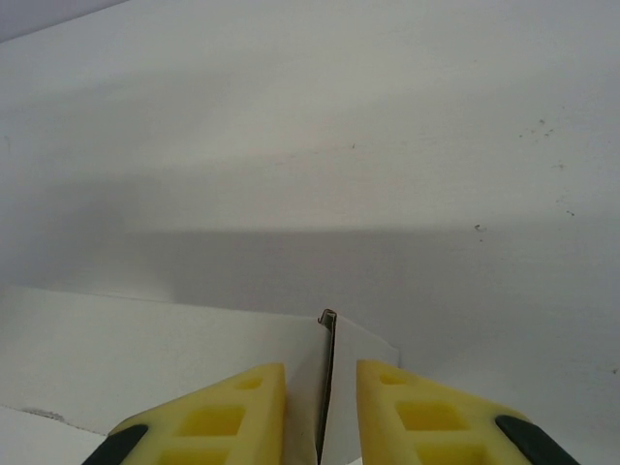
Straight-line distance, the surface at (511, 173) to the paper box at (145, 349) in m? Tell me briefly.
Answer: It comes to 0.196 meters.
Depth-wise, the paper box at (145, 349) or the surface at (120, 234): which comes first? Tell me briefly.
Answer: Going with the paper box at (145, 349).
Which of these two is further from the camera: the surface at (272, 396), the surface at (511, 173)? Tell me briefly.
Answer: It would be the surface at (511, 173).
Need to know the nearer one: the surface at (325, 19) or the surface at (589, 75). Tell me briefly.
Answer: Closer: the surface at (589, 75)
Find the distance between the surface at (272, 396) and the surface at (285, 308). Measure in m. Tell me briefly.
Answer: Roughly 0.144 meters.
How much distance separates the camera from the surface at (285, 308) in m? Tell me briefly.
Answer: Depth: 0.218 meters.
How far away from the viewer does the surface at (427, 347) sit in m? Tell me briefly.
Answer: Depth: 0.183 meters.
